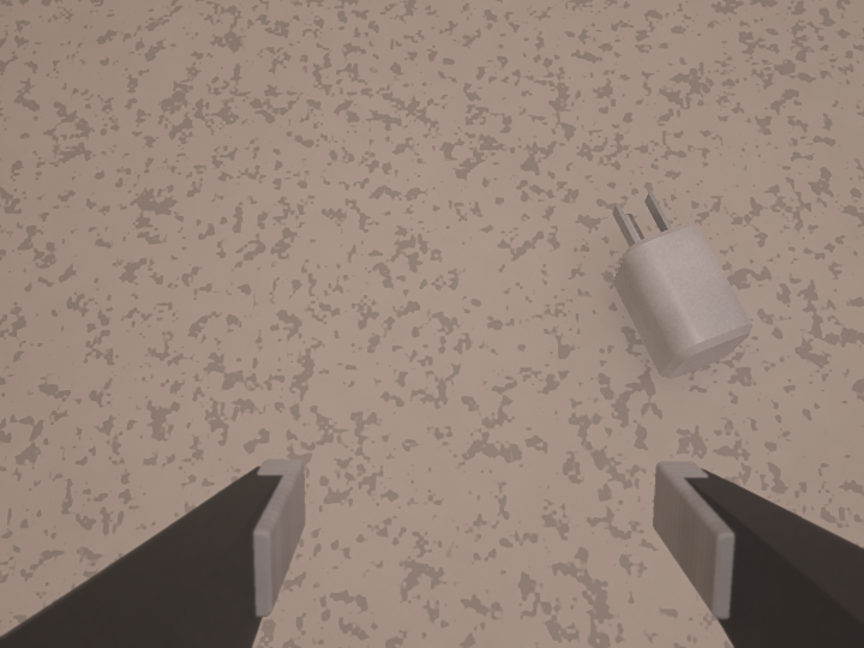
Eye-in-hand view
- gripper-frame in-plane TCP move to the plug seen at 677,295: 7.0 centimetres to the right, 2.5 centimetres up.
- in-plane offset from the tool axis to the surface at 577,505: 4.1 centimetres to the right, 4.7 centimetres down.
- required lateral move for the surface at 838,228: Right.
